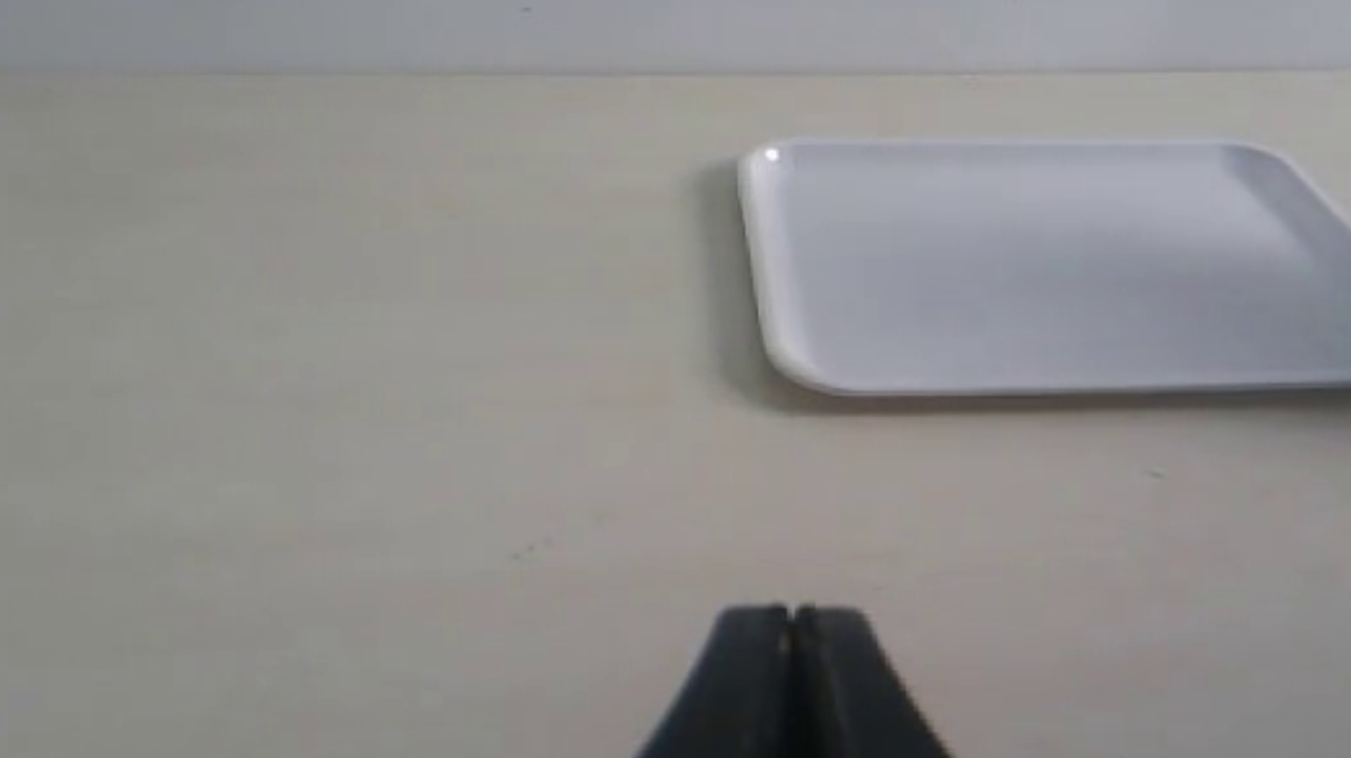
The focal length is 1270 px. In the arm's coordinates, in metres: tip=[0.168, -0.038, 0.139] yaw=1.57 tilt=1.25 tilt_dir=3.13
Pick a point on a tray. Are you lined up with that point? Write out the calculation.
Tray: pixel (1080, 267)
Where the gripper would land if it went straight down: below the picture
Offset right in the picture ~ 0.123 m
Offset up in the picture ~ 0.355 m
Picture right, in the arm's axes = (cos(yaw), sin(yaw)) = (cos(1.57), sin(1.57)) = (0.001, 1.000)
Picture up, in the arm's axes = (-sin(yaw), cos(yaw)) = (-1.000, 0.001)
Move = offset right * picture right + offset up * picture up = 0.123 * (0.001, 1.000) + 0.355 * (-1.000, 0.001) = (-0.355, 0.123) m
Target = tip + move = (0.168, -0.038) + (-0.355, 0.123) = (-0.187, 0.085) m
Length of the move = sqrt((-0.355)**2 + 0.123**2) = 0.376 m
Lined up (within 0.02 m)? 0.376 >= 0.02, so no
